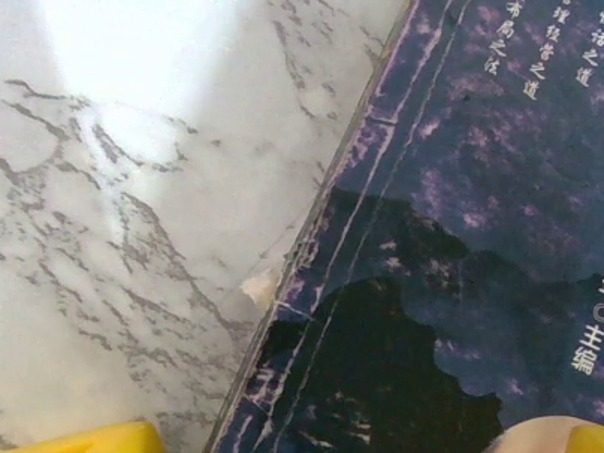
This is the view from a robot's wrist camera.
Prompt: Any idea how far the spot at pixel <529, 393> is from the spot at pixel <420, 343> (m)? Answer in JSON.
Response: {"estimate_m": 0.021}

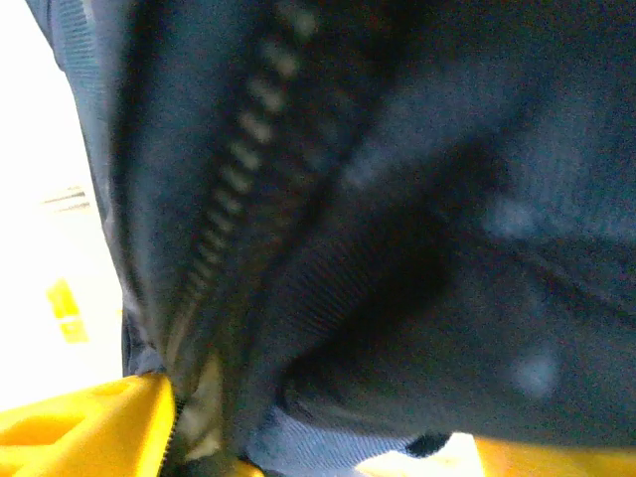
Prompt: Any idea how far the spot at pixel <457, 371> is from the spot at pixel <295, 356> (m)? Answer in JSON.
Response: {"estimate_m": 0.032}

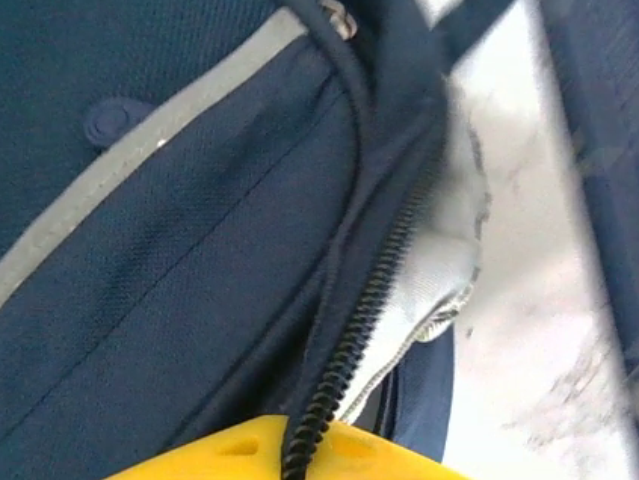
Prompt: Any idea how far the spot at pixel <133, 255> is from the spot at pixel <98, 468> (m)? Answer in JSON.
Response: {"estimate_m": 0.061}

